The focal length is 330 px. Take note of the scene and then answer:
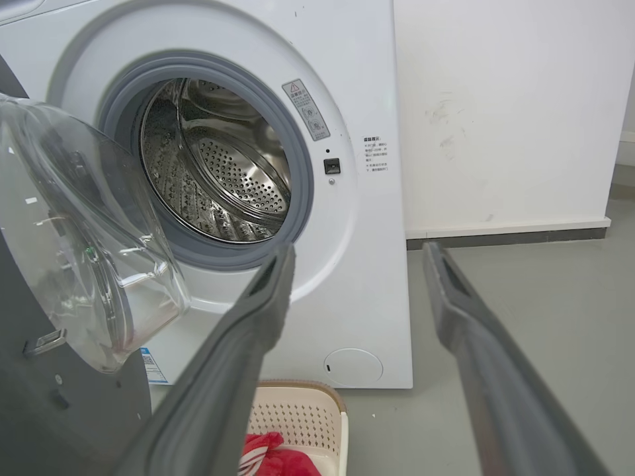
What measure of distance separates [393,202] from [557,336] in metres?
0.573

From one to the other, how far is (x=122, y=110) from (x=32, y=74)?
12.3 cm

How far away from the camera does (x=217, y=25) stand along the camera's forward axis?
40.8 cm

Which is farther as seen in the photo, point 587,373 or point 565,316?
point 565,316

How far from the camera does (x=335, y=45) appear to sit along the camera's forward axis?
37.6cm

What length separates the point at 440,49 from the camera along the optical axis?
82.7 cm

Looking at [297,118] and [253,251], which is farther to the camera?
[253,251]

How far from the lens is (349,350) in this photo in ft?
1.967

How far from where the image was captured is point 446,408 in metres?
0.603

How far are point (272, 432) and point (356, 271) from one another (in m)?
0.320

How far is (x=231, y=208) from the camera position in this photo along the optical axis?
2.872 feet

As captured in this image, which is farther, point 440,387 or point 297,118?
point 440,387

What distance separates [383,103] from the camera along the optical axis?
0.393 meters

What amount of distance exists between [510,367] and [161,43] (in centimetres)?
52.1

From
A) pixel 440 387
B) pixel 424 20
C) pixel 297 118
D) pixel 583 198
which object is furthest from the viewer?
pixel 583 198

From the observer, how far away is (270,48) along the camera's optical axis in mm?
408

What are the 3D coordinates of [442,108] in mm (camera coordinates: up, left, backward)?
(372, -354, -892)

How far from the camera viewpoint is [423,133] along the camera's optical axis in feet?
3.057

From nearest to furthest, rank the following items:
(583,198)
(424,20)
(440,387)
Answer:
1. (440,387)
2. (424,20)
3. (583,198)

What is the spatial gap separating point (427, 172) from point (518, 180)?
0.284 meters

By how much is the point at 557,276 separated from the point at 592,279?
0.087 metres

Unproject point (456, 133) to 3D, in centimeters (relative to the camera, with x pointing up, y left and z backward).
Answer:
(31.0, -40.7, -91.5)

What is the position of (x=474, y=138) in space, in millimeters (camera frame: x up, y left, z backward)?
(295, -460, -911)
